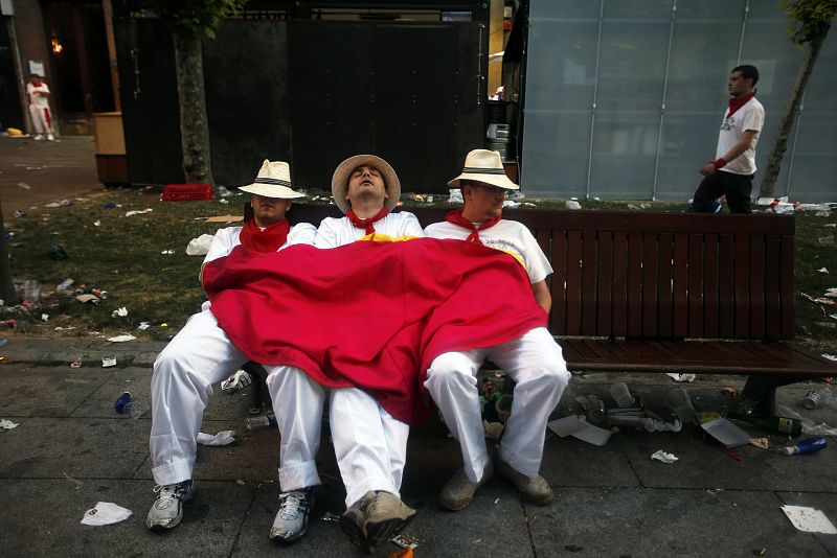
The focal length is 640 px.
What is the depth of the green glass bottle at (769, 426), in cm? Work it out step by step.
Edge pixels: (727, 417), (802, 429)
Physical size: about 39.4 cm
Size in the image = sqrt((802 - 727)^2 + (429 - 417)^2) = 76 px
Distance = focal length * physical size / size in the image = 640 * 39.4 / 76 = 331.8 cm
